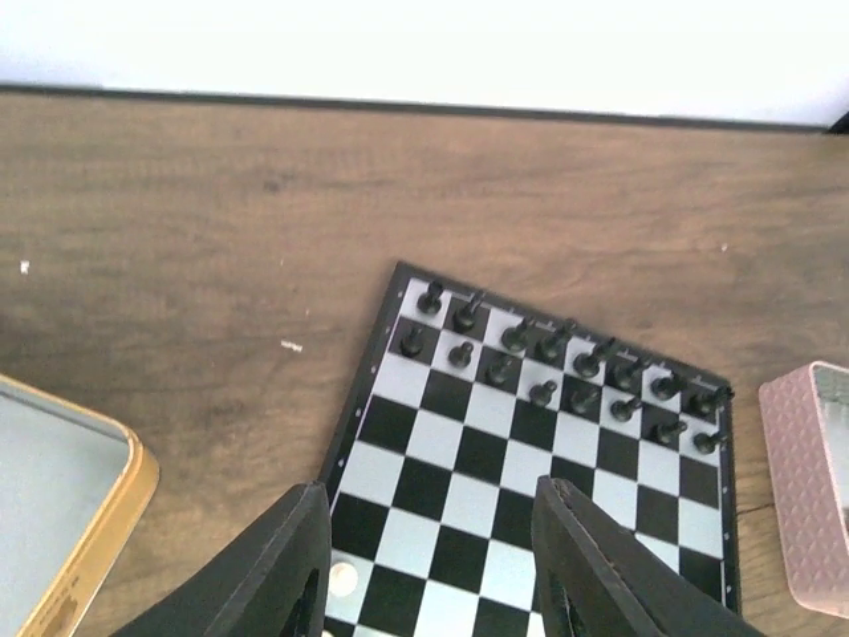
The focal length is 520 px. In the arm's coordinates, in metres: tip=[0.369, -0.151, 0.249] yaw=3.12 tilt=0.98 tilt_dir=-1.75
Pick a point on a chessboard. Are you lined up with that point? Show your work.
Chessboard: pixel (484, 394)
Where the gripper would land if lowered straight down: (340, 586)
Offset right in the image ≈ 0.088 m
Offset up in the image ≈ 0.119 m
Image right, in the arm's axes = (cos(yaw), sin(yaw)) = (cos(3.12), sin(3.12)) = (-1.000, 0.022)
Image up, in the arm's axes = (-sin(yaw), cos(yaw)) = (-0.022, -1.000)
Move = offset right × image right + offset up × image up = 0.088 × (-1.000, 0.022) + 0.119 × (-0.022, -1.000) = (-0.091, -0.117) m
New position = tip + move = (0.369, -0.151) + (-0.091, -0.117) = (0.278, -0.268) m
Distance to move = √((-0.091)² + (-0.117)²) = 0.148 m
Lined up (within 0.02 m)? 0.148 ≥ 0.02, so no
